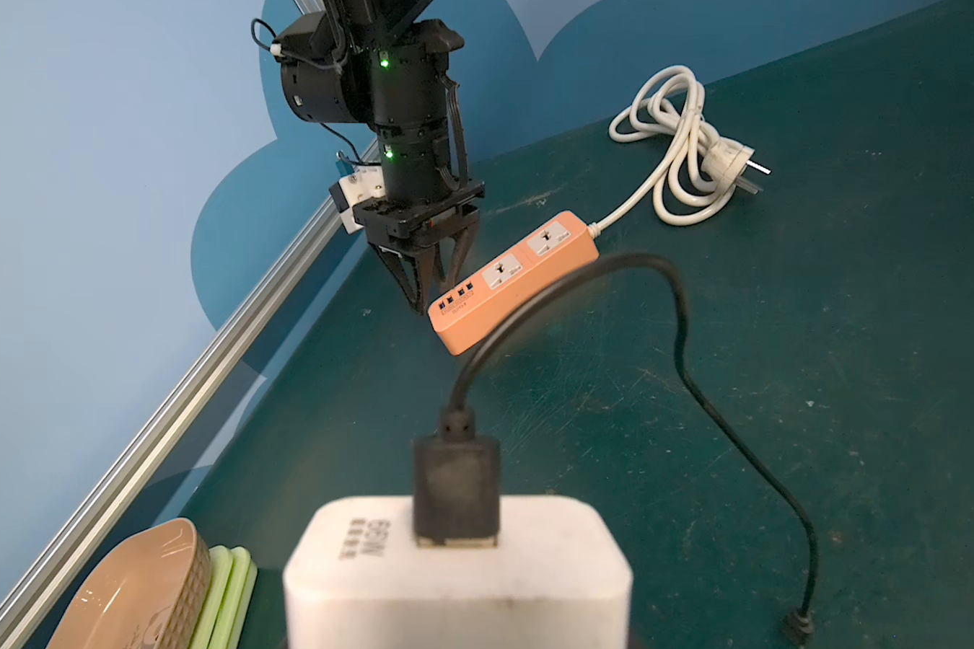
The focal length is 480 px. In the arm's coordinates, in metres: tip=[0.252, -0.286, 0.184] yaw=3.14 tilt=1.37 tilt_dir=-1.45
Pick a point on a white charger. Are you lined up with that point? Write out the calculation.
White charger: at (456, 622)
Going straight down, the gripper lands at: (455, 612)
Gap right in the image ≈ 0.017 m
Gap up in the image ≈ -0.015 m
Image right, in the arm's axes = (cos(yaw), sin(yaw)) = (cos(3.14), sin(3.14)) = (-1.000, 0.002)
Image up, in the arm's axes = (-sin(yaw), cos(yaw)) = (-0.002, -1.000)
Move = gap right × image right + gap up × image up = 0.017 × (-1.000, 0.002) + (-0.015) × (-0.002, -1.000) = (-0.017, 0.015) m
Goal = tip + move = (0.252, -0.286) + (-0.017, 0.015) = (0.235, -0.271) m
Distance to move = √((-0.017)² + 0.015²) = 0.023 m
Lined up (within 0.02 m)? 0.023 ≥ 0.02, so no
